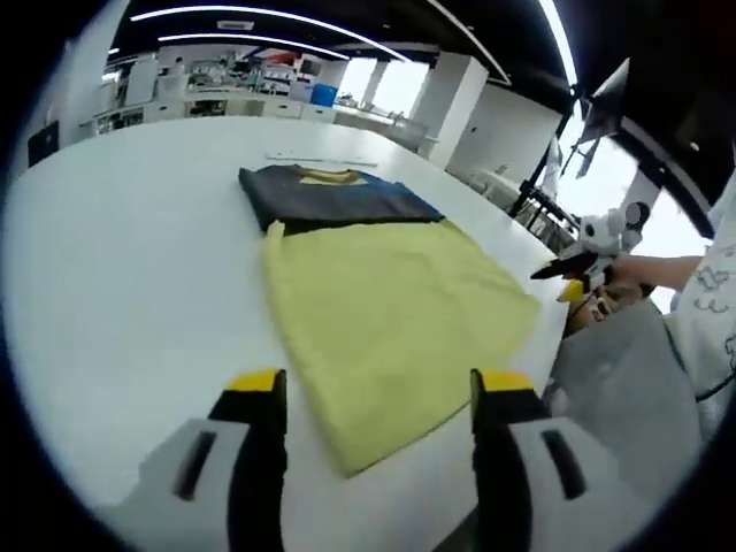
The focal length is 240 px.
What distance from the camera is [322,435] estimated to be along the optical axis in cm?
12.1

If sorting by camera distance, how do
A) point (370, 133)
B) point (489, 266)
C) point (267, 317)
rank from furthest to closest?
point (370, 133), point (489, 266), point (267, 317)

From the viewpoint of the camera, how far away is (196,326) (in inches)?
5.49

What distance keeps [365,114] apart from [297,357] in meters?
3.557

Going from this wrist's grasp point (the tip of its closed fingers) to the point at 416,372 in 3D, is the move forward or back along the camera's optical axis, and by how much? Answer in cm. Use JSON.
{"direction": "forward", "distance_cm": 5.7}

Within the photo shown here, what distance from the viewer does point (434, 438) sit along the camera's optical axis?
140mm

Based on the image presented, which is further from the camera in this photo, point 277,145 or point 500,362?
point 277,145

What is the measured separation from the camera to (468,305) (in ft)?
0.893

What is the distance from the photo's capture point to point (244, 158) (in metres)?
0.395

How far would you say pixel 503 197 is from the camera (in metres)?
2.246

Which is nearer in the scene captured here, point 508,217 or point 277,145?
point 277,145

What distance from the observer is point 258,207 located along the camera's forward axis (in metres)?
0.268

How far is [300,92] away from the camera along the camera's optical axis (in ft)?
7.264

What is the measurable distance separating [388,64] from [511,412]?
6.967 m

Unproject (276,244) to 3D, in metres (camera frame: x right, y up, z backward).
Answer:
(-0.103, 0.026, -0.232)

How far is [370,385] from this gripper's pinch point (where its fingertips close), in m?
0.047

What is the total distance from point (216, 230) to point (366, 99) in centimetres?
673.9

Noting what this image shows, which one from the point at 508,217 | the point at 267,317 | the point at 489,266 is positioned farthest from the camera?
the point at 508,217

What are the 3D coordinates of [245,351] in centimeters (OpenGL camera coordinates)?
(-9.2, -5.7, -14.4)

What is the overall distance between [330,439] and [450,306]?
18.8 centimetres

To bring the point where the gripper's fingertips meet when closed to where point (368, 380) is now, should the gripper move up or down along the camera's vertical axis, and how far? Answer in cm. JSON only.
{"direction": "down", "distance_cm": 2.9}

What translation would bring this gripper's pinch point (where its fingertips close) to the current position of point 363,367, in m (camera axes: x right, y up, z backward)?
(-0.007, -0.022, -0.045)

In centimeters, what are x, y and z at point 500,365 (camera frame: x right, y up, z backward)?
(12.8, -9.9, -21.4)

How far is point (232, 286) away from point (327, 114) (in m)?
2.607

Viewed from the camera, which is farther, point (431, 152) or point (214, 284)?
point (431, 152)

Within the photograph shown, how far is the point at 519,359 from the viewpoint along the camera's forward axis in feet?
0.755

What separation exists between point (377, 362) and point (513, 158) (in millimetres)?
5235
